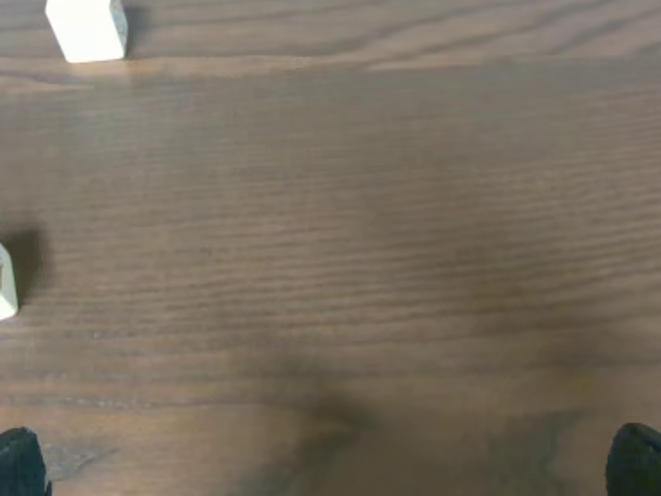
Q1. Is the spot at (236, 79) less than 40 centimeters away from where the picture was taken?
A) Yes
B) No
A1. A

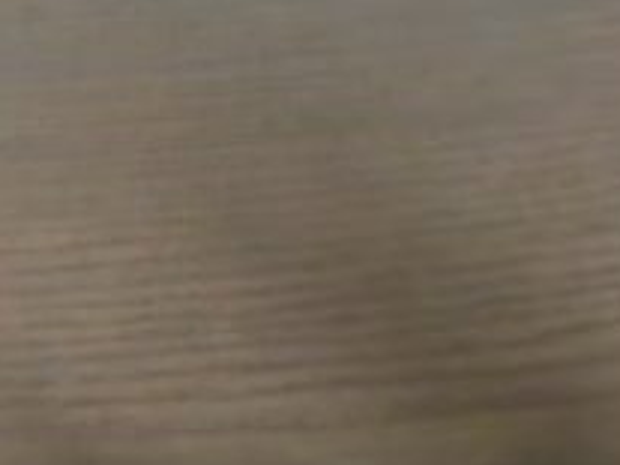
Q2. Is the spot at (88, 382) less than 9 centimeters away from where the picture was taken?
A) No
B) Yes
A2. A

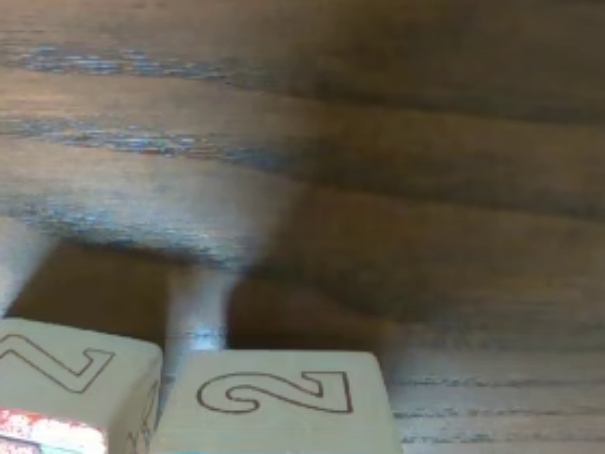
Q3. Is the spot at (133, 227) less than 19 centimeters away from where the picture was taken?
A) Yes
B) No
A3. A

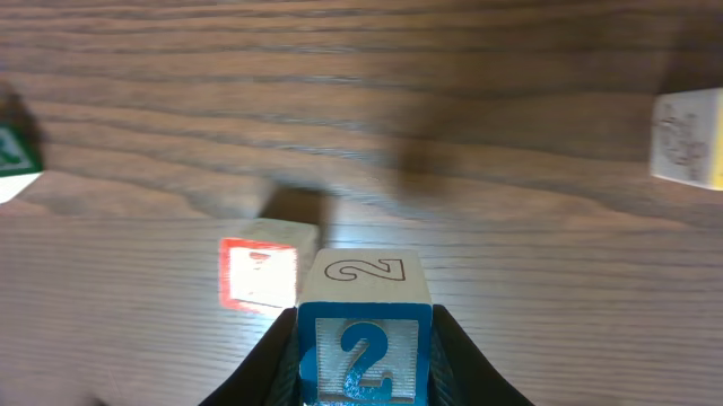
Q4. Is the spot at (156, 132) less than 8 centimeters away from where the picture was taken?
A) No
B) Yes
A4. A

